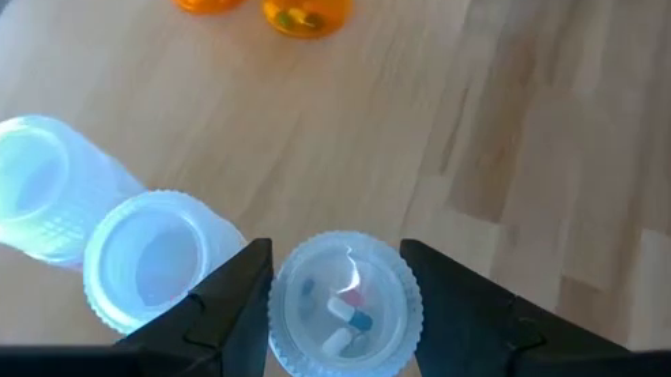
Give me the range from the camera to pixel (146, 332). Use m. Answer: Roughly 0.060 meters.
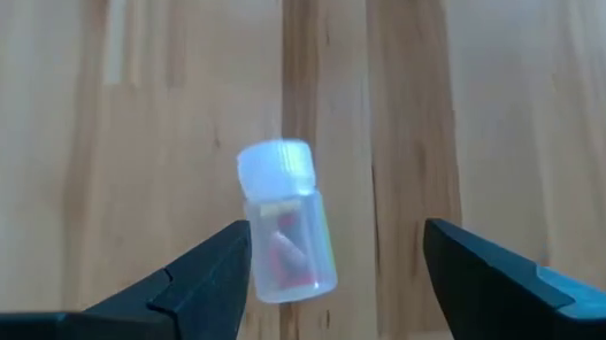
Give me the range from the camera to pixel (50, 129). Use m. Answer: Roughly 0.176 meters.
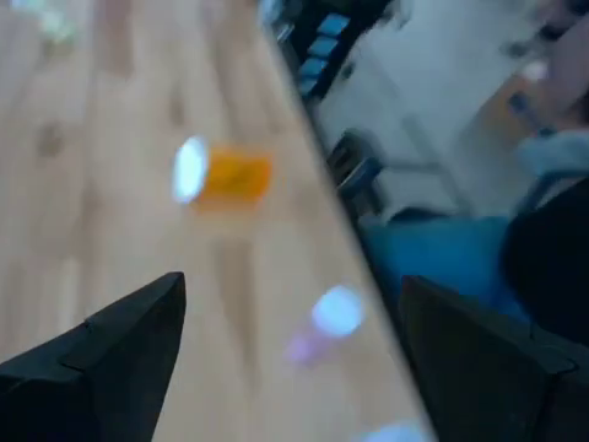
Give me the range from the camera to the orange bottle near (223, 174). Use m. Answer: Roughly 0.314 meters.
